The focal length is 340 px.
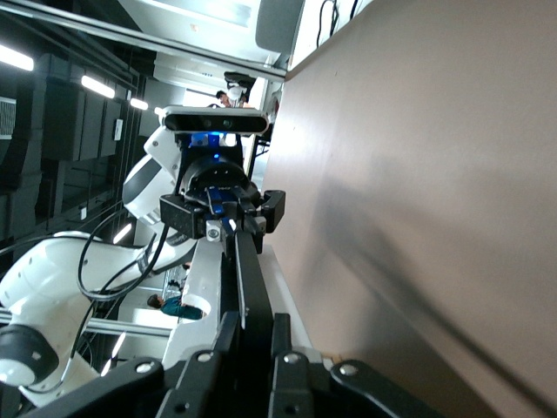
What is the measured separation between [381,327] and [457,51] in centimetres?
27.5

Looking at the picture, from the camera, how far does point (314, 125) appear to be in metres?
0.753

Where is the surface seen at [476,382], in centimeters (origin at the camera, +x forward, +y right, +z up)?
(22.1, 13.0, -11.4)

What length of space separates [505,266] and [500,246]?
1.4 cm

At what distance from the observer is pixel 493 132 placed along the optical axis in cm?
24.9

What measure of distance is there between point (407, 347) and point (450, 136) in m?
0.192

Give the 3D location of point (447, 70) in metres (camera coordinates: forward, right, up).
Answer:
(0.317, 0.159, 0.132)

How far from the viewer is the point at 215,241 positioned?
0.268 m

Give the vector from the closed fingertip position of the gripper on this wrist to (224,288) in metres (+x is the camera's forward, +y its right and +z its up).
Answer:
(0.039, -0.023, 0.013)

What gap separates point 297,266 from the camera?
0.687 m

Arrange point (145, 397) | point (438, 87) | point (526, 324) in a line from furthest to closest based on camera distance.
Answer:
point (438, 87) > point (526, 324) > point (145, 397)

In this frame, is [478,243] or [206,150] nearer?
[478,243]

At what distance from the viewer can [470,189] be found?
10.29 inches

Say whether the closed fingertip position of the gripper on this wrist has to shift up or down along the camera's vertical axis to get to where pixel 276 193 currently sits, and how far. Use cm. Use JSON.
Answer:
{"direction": "up", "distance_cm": 7.6}

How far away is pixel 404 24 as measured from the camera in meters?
0.419

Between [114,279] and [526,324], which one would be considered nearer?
[526,324]

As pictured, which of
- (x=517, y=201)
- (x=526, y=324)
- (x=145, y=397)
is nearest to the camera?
(x=145, y=397)

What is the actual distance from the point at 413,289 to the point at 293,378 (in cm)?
23.1

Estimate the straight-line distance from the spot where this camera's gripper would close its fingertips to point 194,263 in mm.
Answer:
95

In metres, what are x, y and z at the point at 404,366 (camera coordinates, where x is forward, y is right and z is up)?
(0.297, 0.110, -0.139)

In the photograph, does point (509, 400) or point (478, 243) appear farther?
point (478, 243)

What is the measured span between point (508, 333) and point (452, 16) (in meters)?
0.291

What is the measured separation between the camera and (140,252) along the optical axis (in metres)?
0.505

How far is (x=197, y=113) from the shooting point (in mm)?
311

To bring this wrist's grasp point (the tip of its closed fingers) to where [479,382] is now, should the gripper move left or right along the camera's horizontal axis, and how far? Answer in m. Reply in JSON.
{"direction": "right", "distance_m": 0.141}

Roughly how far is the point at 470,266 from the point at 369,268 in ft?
0.510

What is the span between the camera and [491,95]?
0.257 metres
